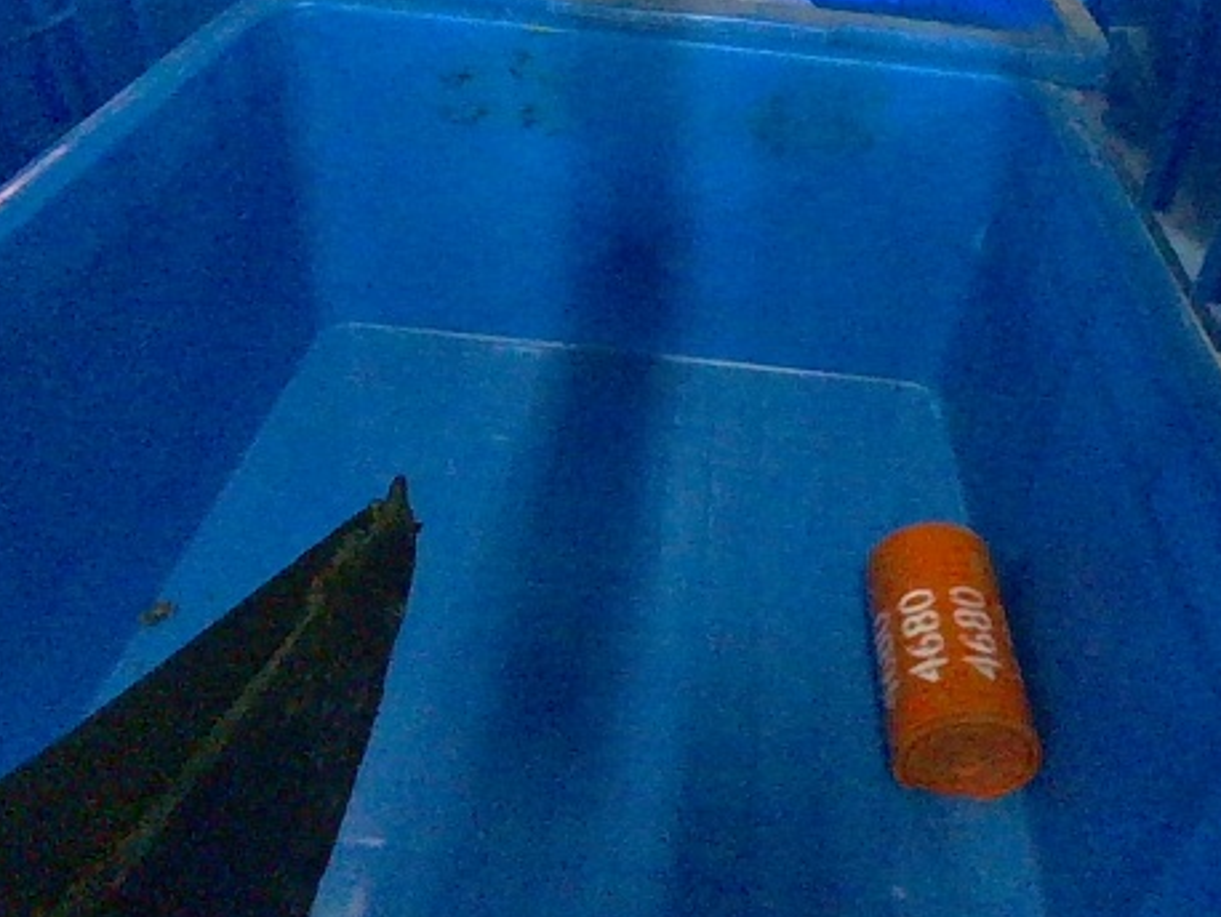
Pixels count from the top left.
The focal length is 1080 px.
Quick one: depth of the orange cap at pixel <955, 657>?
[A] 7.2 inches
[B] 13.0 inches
B
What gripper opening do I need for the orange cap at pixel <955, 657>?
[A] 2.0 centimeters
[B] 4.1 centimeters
B
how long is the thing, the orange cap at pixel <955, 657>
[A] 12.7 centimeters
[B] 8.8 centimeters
B
